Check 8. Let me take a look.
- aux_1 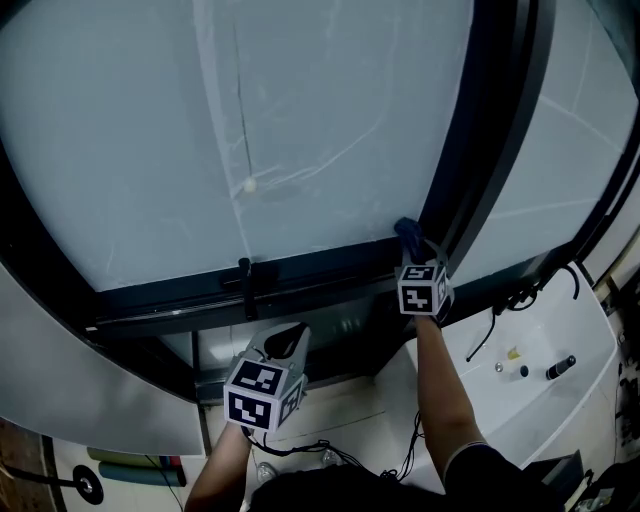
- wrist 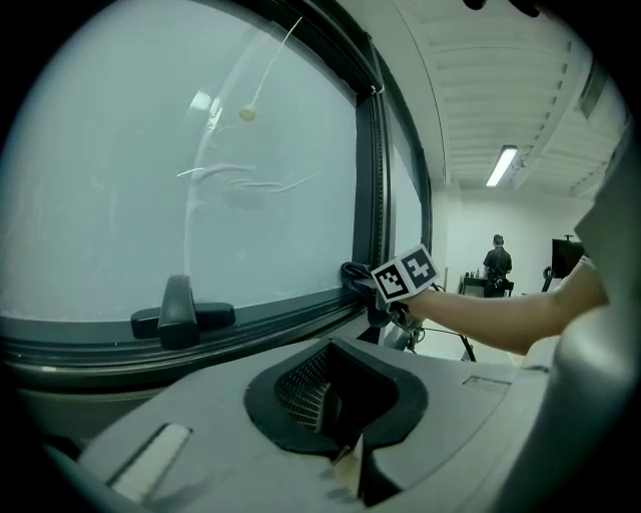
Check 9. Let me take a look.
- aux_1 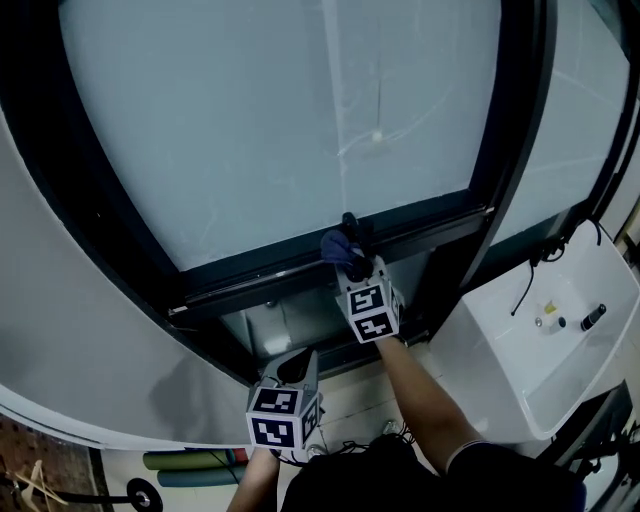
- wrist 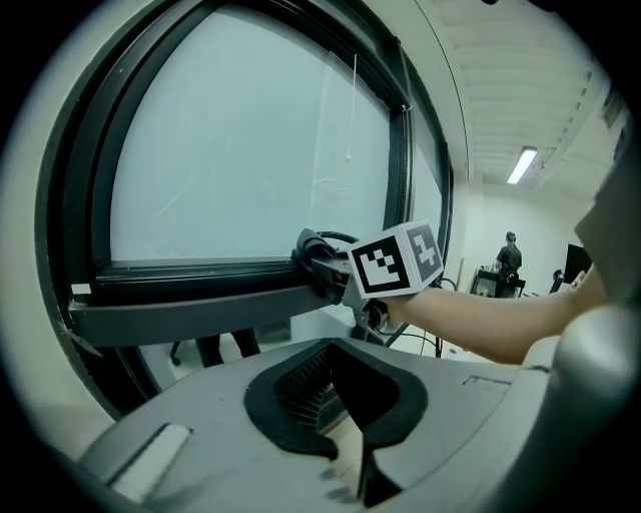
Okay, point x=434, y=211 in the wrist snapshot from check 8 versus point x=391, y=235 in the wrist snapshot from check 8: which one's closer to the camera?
point x=391, y=235 in the wrist snapshot from check 8

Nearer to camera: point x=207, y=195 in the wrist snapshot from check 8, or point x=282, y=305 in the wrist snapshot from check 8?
point x=207, y=195 in the wrist snapshot from check 8

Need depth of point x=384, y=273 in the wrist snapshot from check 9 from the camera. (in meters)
0.144 m

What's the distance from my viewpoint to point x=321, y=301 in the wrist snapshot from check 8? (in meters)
0.279 m

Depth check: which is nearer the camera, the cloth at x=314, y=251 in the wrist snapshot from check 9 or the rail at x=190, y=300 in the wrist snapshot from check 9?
the rail

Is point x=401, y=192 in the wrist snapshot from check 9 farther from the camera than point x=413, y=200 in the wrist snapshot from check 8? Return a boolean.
false

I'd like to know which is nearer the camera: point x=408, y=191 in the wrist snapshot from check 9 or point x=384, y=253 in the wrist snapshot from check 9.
point x=384, y=253 in the wrist snapshot from check 9

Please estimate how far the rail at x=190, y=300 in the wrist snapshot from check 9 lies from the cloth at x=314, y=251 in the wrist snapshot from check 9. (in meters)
0.206 m

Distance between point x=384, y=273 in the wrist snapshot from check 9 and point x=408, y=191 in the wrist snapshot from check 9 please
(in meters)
0.569 m

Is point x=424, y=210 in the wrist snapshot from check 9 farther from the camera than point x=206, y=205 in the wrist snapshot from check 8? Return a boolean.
true

